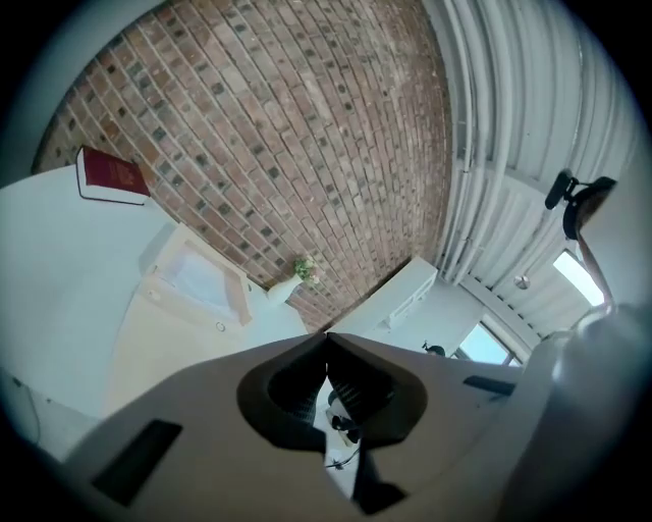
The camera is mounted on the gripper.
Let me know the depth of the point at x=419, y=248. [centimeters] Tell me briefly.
The point at x=419, y=248 sits about 164.8 centimeters away.
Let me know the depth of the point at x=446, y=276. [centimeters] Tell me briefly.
The point at x=446, y=276 sits about 219.8 centimeters away.
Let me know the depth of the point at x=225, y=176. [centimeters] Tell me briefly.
The point at x=225, y=176 sits about 48.3 centimeters away.
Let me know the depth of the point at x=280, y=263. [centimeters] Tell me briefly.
The point at x=280, y=263 sits about 84.0 centimeters away.
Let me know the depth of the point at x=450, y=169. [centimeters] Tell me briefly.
The point at x=450, y=169 sits about 113.7 centimeters away.
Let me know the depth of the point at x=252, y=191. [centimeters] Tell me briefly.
The point at x=252, y=191 sits about 56.4 centimeters away.
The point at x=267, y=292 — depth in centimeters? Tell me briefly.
Somewhere near 85.8 centimeters.
